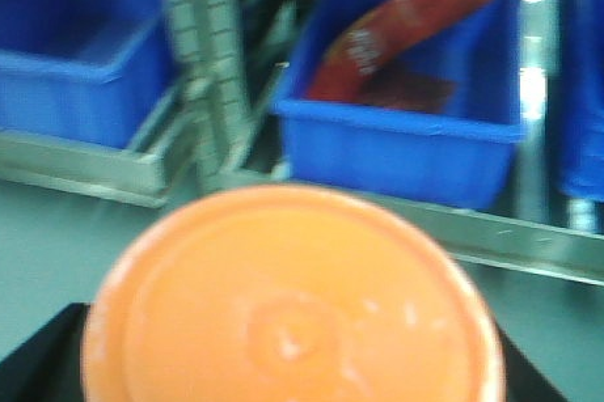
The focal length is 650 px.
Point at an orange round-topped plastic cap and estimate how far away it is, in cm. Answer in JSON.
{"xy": [288, 347], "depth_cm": 8.6}
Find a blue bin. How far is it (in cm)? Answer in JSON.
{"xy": [71, 24], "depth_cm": 149.2}
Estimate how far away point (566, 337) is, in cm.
101.4
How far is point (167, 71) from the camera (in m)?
1.210
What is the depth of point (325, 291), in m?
0.092
